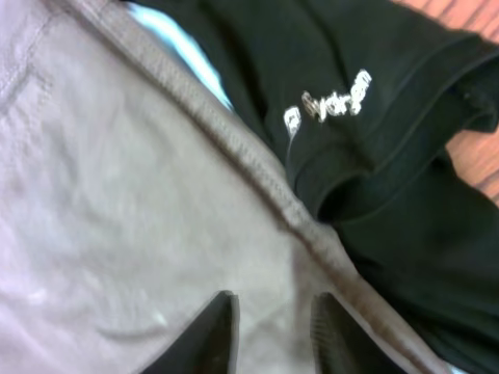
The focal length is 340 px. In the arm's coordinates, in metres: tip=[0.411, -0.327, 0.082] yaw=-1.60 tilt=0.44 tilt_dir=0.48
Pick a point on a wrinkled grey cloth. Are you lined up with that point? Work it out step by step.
Wrinkled grey cloth: at (123, 209)
Going straight down, the gripper lands at: (301, 259)
Gap right in the image ≈ -0.088 m
Gap up in the image ≈ 0.019 m
Image right, in the arm's axes = (cos(yaw), sin(yaw)) = (cos(-1.60), sin(-1.60)) = (-0.029, -1.000)
Image up, in the arm's axes = (-sin(yaw), cos(yaw)) = (1.000, -0.029)
Move = gap right × image right + gap up × image up = -0.088 × (-0.029, -1.000) + 0.019 × (1.000, -0.029) = (0.022, 0.087) m
New position = tip + move = (0.411, -0.327) + (0.022, 0.087) = (0.433, -0.240) m
Distance to move = √(0.022² + 0.087²) = 0.090 m
Lined up (within 0.02 m)? 0.090 ≥ 0.02, so no
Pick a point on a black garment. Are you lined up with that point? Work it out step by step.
Black garment: at (439, 255)
Going straight down, the gripper lands at: (301, 259)
Gap right in the image ≈ 0.059 m
Gap up in the image ≈ 0.002 m
Image right, in the arm's axes = (cos(yaw), sin(yaw)) = (cos(-1.60), sin(-1.60)) = (-0.029, -1.000)
Image up, in the arm's axes = (-sin(yaw), cos(yaw)) = (1.000, -0.029)
Move = gap right × image right + gap up × image up = 0.059 × (-0.029, -1.000) + 0.002 × (1.000, -0.029) = (0.000, -0.059) m
New position = tip + move = (0.411, -0.327) + (0.000, -0.059) = (0.411, -0.386) m
Distance to move = √(0.000² + (-0.059)²) = 0.059 m
Lined up (within 0.02 m)? 0.059 ≥ 0.02, so no
